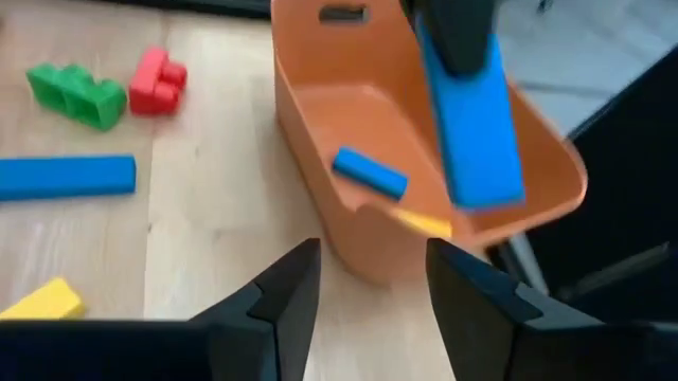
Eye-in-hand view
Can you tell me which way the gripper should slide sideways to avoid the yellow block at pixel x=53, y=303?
right
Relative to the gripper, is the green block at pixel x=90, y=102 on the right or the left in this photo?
left
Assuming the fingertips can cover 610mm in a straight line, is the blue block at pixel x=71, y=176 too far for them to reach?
no
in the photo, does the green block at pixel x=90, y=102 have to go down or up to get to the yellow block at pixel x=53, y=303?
down
